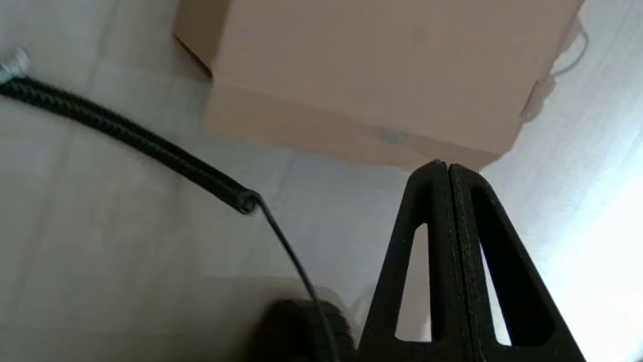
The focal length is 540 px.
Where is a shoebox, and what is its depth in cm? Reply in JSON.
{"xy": [400, 16], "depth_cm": 43.0}
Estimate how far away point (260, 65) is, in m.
0.396
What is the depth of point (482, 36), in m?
0.481
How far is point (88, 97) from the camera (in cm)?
47.5
